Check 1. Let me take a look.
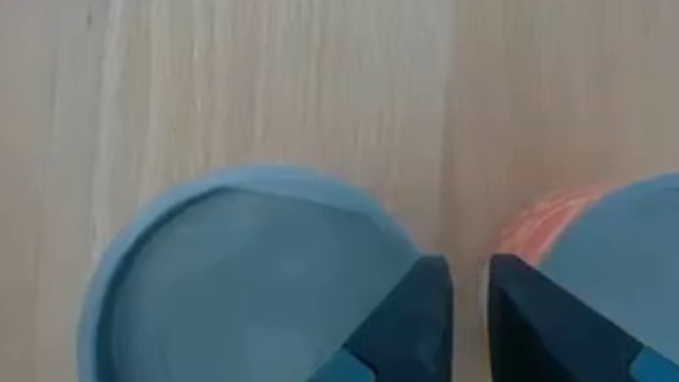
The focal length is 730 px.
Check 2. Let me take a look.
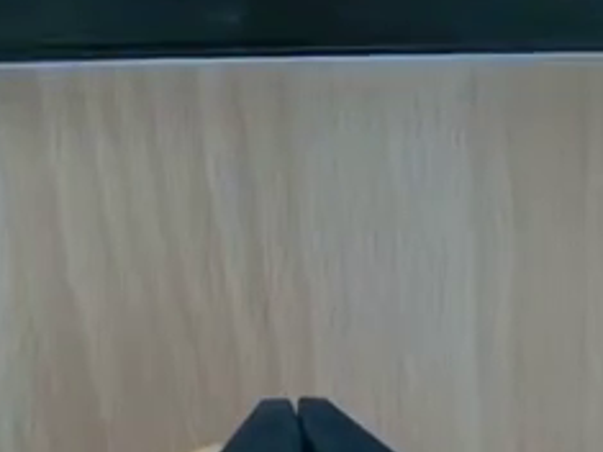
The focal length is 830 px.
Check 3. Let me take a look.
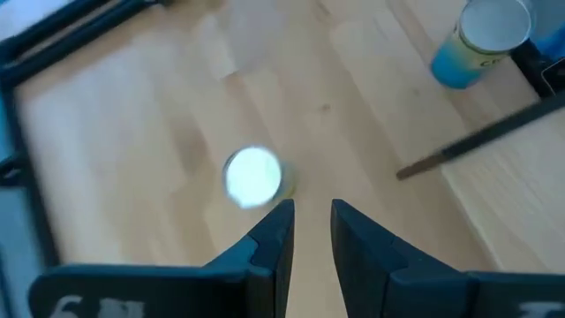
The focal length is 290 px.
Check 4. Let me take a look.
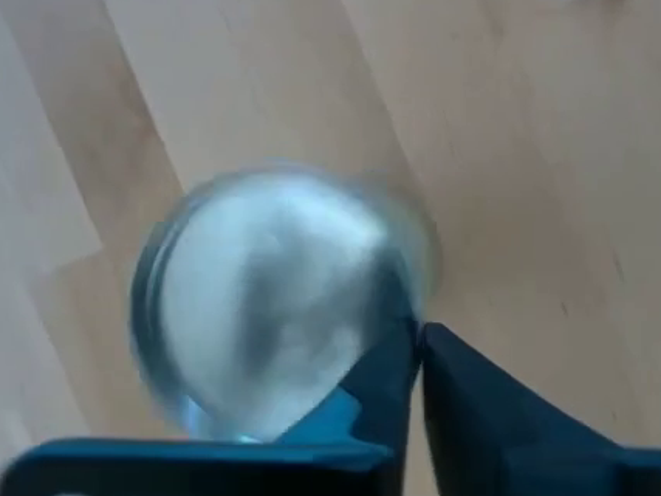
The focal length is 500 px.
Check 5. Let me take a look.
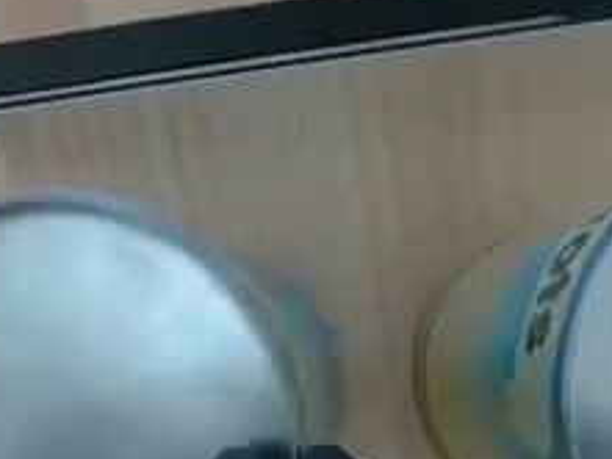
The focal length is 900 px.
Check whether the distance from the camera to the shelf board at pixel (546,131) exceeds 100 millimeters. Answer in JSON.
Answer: {"value": true}
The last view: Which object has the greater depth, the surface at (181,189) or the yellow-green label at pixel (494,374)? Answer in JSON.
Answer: {"value": "surface at (181,189)"}
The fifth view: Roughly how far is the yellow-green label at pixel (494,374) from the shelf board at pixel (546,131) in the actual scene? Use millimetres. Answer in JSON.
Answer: {"value_mm": 89}
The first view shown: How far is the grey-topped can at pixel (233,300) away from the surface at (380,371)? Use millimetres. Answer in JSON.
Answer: {"value_mm": 75}
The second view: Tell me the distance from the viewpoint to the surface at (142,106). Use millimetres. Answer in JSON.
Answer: {"value_mm": 143}
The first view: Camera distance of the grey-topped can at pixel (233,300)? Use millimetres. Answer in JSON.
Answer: {"value_mm": 140}
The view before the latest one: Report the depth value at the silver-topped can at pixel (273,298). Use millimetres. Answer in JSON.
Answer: {"value_mm": 121}
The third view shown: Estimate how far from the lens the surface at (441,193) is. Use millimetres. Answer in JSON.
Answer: {"value_mm": 364}
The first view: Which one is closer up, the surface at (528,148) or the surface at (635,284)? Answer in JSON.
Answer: {"value": "surface at (635,284)"}
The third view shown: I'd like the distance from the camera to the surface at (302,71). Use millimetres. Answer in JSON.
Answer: {"value_mm": 423}
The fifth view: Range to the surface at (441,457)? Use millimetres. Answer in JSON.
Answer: {"value_mm": 215}
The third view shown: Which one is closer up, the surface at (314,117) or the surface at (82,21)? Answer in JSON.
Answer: {"value": "surface at (314,117)"}
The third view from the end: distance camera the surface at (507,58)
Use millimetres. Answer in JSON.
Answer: {"value_mm": 375}
